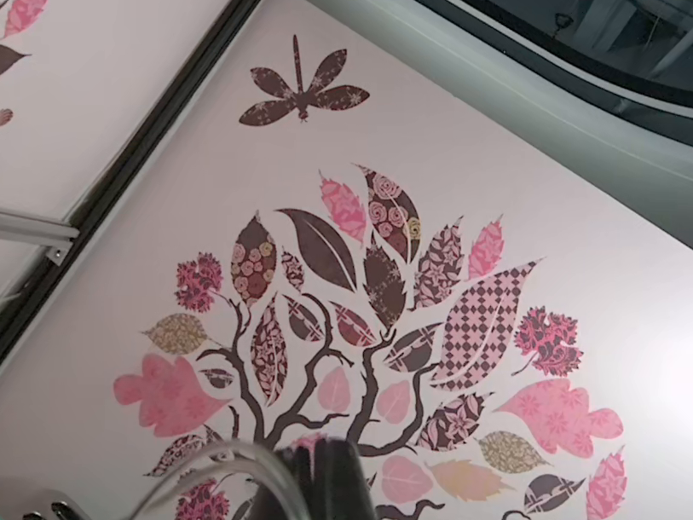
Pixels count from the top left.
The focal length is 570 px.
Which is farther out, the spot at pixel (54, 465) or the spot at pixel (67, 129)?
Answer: The spot at pixel (54, 465)
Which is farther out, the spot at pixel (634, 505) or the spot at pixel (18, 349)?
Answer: The spot at pixel (18, 349)
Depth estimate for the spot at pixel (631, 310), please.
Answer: Approximately 82.6 cm
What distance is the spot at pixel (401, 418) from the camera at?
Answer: Approximately 85.6 cm
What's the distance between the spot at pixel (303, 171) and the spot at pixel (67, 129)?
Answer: Approximately 35.8 cm
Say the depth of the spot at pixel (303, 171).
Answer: Approximately 90.1 cm
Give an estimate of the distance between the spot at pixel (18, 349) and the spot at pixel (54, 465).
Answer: Approximately 18.5 cm
